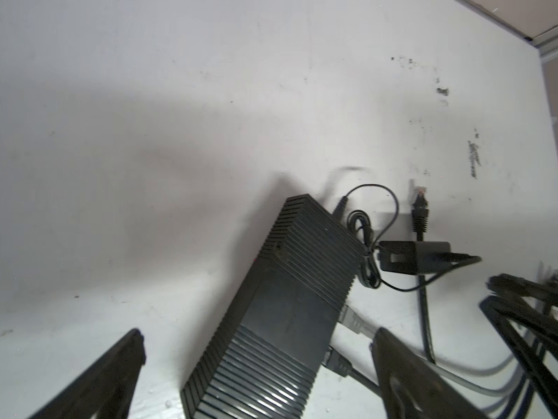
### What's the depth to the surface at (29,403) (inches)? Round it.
It's about 4 in away.

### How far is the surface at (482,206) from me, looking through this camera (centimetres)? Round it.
33 cm or so.

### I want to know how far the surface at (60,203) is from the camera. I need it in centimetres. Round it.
The depth is 12 cm.

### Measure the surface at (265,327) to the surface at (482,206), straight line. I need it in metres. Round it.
Somewhere around 0.34 m.

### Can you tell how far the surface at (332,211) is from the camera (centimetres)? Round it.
It's roughly 21 cm from the lens.

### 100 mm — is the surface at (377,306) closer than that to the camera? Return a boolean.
false

